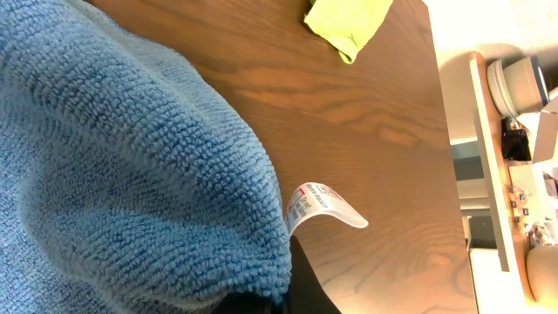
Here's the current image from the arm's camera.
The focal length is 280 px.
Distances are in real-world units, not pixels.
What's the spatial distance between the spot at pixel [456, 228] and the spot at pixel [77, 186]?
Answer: 57.1 cm
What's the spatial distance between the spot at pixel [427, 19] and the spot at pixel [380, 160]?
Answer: 42.7 cm
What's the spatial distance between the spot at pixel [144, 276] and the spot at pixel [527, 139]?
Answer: 110.2 cm
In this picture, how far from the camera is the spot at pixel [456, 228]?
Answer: 49.6 cm
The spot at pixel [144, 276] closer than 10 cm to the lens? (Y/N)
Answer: Y
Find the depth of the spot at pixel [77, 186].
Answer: 8.5 cm
